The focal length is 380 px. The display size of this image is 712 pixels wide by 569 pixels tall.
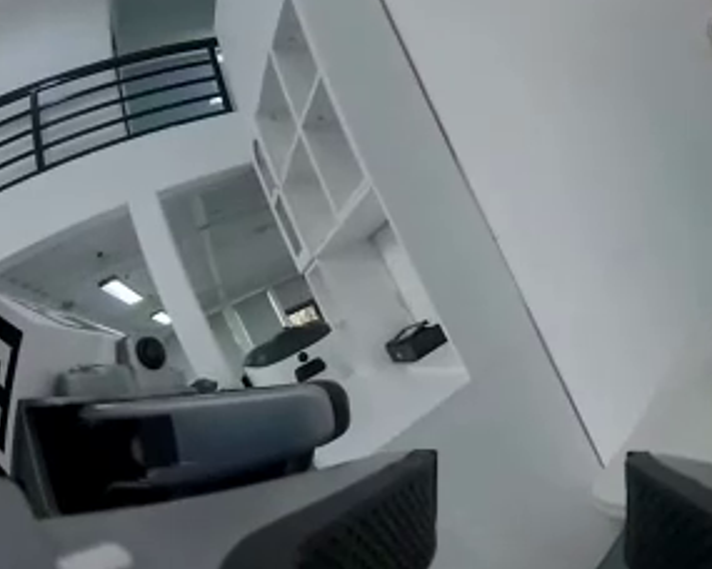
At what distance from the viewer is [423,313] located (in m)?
1.493

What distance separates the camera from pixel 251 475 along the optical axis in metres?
0.147

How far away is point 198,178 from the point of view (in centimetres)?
293.4

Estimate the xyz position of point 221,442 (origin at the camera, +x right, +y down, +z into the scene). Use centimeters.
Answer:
(-4.9, 5.3, 13.5)

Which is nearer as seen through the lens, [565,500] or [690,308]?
[690,308]

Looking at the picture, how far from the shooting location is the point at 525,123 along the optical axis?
2.255ft

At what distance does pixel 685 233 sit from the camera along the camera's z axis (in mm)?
452

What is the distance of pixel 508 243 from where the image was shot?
89.5cm

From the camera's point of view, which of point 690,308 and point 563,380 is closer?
point 690,308

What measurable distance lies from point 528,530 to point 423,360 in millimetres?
636

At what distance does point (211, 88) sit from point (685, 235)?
3.687 metres

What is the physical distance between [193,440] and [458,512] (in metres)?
0.863

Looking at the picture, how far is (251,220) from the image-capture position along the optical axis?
13.770ft

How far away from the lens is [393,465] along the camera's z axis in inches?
3.77

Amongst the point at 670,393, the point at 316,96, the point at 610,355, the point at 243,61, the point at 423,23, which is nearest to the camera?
the point at 670,393

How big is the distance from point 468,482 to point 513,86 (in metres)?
0.907

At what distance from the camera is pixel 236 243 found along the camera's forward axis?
14.006 feet

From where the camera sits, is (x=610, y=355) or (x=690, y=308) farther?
(x=610, y=355)

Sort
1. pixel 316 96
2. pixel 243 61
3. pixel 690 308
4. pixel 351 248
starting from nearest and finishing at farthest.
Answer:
1. pixel 690 308
2. pixel 316 96
3. pixel 351 248
4. pixel 243 61

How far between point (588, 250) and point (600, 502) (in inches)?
21.65

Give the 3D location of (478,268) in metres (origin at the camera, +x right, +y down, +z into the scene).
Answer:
(0.298, -0.040, 0.912)

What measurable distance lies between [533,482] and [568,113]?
91.2cm

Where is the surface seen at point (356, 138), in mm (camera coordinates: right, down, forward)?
(-14, -337, 881)
